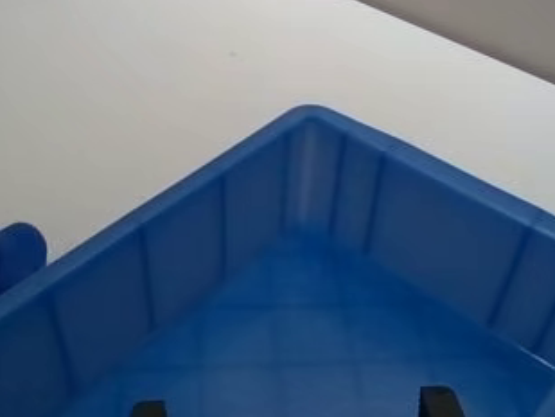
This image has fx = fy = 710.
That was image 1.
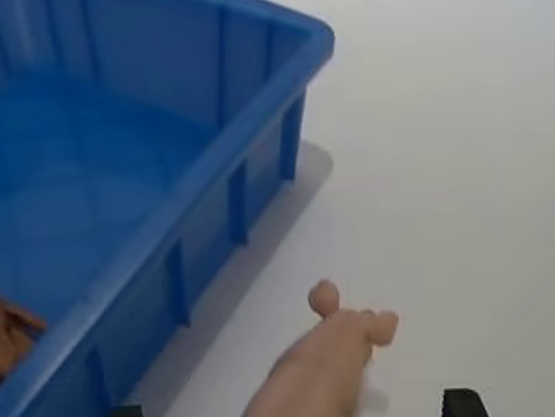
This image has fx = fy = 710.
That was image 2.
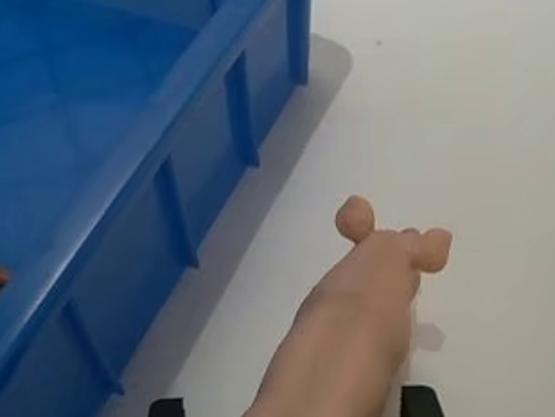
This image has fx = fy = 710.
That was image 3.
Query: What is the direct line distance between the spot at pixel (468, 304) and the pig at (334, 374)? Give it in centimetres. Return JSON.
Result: {"answer_cm": 8.2}
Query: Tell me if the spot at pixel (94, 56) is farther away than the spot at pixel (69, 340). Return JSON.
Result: {"answer": true}
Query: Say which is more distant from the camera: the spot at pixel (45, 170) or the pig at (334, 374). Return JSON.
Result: {"answer": "spot at pixel (45, 170)"}
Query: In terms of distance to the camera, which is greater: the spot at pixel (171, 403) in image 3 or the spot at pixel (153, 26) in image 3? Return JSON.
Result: {"answer": "spot at pixel (153, 26) in image 3"}
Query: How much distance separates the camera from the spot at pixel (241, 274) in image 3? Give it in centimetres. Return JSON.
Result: {"answer_cm": 22.7}
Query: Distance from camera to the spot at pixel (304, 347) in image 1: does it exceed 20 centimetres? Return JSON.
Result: {"answer": true}
